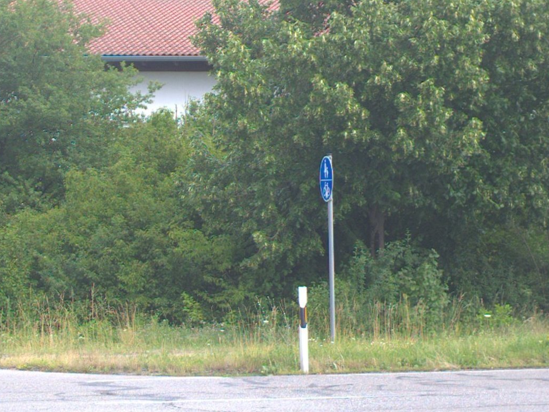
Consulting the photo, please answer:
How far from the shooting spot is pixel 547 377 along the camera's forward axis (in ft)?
66.1

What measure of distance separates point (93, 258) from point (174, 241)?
151 centimetres

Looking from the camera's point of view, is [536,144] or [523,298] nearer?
[536,144]

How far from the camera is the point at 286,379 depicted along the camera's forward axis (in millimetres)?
20380

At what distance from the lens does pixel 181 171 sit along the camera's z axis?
36.2 metres

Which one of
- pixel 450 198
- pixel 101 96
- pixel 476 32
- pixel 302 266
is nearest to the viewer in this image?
pixel 476 32

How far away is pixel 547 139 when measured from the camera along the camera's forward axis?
30489mm

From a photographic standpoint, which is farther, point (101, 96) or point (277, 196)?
point (101, 96)

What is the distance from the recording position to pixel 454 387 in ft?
61.0

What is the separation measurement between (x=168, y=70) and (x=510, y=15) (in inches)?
729

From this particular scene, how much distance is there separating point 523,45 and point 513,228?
6.64 m

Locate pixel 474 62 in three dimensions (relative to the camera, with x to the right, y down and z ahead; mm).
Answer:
(3168, -2262, 29032)

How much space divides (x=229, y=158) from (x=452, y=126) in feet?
18.8

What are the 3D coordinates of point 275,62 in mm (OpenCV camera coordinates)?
(7, -2274, 29103)

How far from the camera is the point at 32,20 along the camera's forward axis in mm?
35003

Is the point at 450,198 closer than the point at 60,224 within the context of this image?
Yes

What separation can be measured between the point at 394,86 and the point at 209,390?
11.1 metres

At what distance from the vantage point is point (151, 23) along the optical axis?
50.2 metres

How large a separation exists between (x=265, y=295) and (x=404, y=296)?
7.72 ft

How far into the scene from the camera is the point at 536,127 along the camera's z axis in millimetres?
30297

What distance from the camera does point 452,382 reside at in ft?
64.2

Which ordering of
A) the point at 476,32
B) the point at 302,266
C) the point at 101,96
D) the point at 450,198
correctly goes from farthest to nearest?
the point at 101,96 > the point at 302,266 > the point at 450,198 > the point at 476,32

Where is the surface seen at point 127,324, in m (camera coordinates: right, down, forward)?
(-2.39, 1.93, 29.56)
